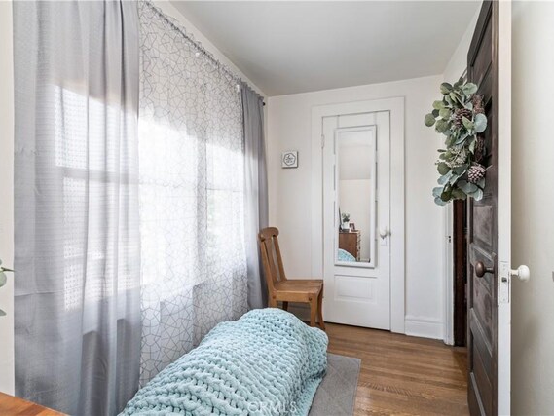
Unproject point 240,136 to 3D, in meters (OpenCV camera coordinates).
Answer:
(-0.31, -0.61, 2.44)

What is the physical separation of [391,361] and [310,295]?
794 mm

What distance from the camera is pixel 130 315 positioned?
134cm

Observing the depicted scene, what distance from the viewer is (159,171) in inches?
62.8

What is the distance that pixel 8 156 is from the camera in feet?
3.07

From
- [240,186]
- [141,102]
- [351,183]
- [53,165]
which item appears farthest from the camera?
[351,183]

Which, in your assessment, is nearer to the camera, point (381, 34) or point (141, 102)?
point (141, 102)

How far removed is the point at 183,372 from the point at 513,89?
6.25ft

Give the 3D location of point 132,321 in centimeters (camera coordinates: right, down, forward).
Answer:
(-67, 53, 134)

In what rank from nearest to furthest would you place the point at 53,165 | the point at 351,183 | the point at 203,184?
1. the point at 53,165
2. the point at 203,184
3. the point at 351,183

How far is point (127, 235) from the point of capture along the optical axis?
1.32 m

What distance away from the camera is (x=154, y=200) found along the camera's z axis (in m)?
1.55

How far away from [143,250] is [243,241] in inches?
42.1

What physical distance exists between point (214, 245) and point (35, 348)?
3.91 ft

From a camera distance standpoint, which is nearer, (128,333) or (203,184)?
(128,333)

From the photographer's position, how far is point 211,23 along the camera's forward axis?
6.27 ft

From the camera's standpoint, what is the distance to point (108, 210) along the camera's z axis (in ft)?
4.07

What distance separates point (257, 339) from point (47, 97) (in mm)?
1518

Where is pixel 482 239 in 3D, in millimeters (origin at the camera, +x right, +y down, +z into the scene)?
(929, 141, 1282)

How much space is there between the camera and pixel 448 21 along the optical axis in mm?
1870

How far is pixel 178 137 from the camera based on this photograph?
68.2 inches

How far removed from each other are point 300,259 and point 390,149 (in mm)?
1449

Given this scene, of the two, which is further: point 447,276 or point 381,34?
point 447,276
